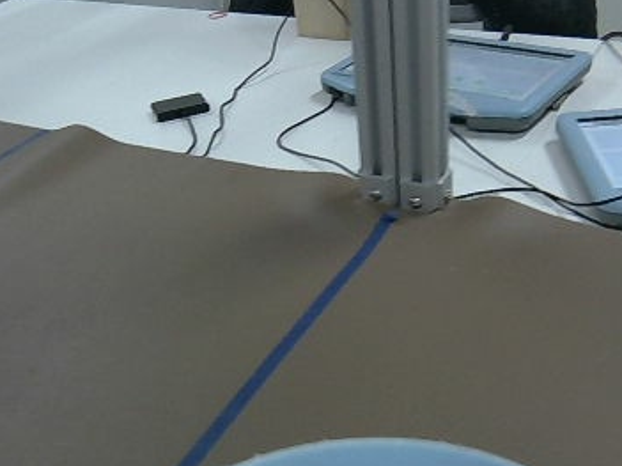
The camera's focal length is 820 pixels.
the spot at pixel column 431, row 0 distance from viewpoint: 21.2 inches.
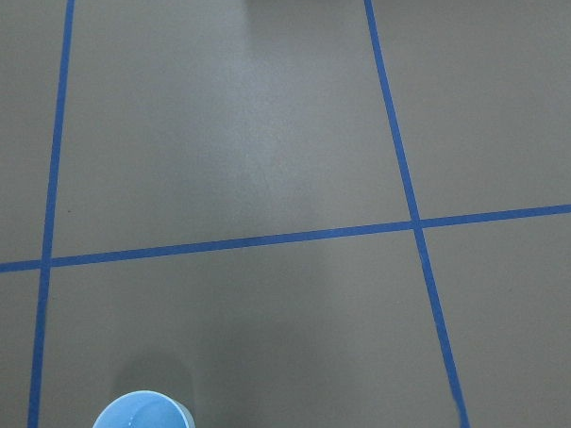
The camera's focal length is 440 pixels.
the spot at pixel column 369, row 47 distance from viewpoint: 22.3 inches.
